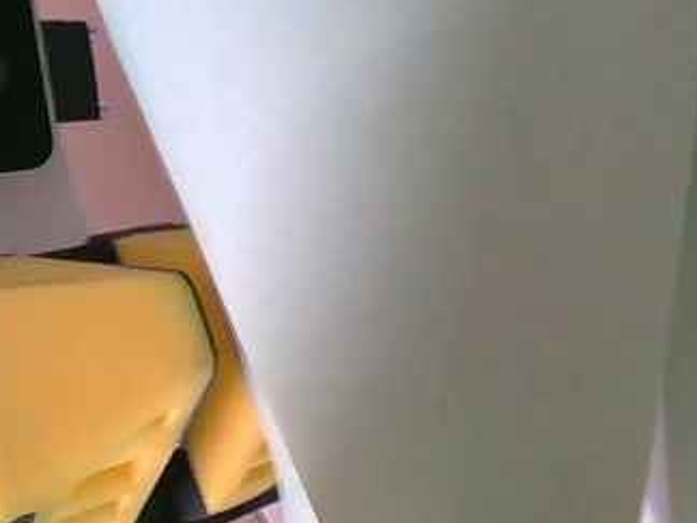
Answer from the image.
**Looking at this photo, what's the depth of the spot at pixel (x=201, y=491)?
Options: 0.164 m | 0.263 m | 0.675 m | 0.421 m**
0.164 m

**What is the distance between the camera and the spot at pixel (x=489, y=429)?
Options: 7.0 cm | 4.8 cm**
7.0 cm

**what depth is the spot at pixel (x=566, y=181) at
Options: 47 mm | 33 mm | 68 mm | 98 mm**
68 mm

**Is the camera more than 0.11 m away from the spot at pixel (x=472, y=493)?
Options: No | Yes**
No

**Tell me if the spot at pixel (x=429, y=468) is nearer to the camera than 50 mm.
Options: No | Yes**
No

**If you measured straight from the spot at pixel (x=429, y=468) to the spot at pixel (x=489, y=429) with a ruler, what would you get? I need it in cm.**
0.6 cm.

